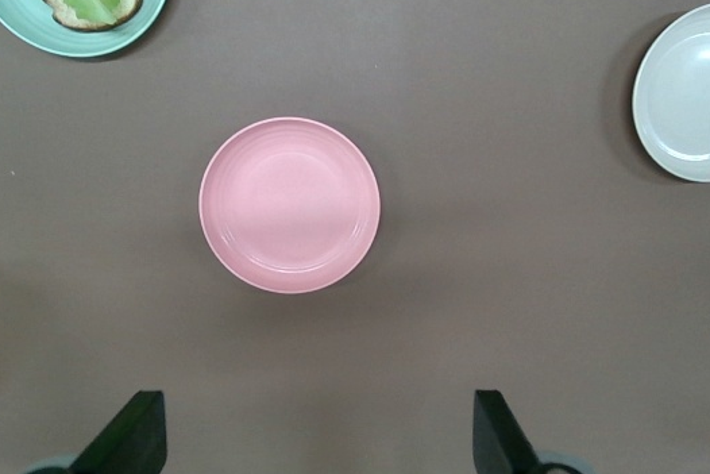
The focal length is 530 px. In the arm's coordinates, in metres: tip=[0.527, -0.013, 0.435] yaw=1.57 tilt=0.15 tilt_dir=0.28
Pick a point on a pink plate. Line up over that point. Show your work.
Pink plate: pixel (288, 192)
Where the gripper would land: (328, 172)
Error right in the image: about -0.047 m
Error up in the image: about -0.022 m
Image right, in the arm's axes = (cos(yaw), sin(yaw)) = (cos(1.57), sin(1.57)) = (0.001, 1.000)
Image up, in the arm's axes = (-sin(yaw), cos(yaw)) = (-1.000, 0.001)
Move = error right * image right + error up * image up = -0.047 * (0.001, 1.000) + (-0.022) * (-1.000, 0.001) = (0.022, -0.047) m
Target = tip + move = (0.527, -0.013) + (0.022, -0.047) = (0.549, -0.060) m
Distance to move = sqrt(0.022^2 + (-0.047)^2) = 0.052 m
Already lined up (within 0.02 m)? 0.052 >= 0.02, so no
